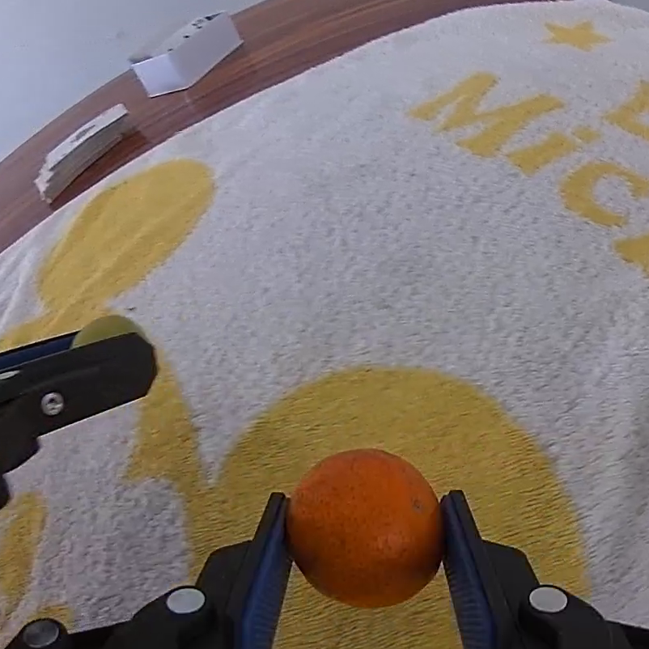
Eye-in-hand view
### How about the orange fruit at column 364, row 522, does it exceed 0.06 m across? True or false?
False

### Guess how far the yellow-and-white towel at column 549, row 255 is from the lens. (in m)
That's 0.191 m.

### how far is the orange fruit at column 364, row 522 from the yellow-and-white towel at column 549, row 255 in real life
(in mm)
Just about 142 mm.

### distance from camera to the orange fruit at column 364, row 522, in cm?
Its depth is about 10.1 cm.

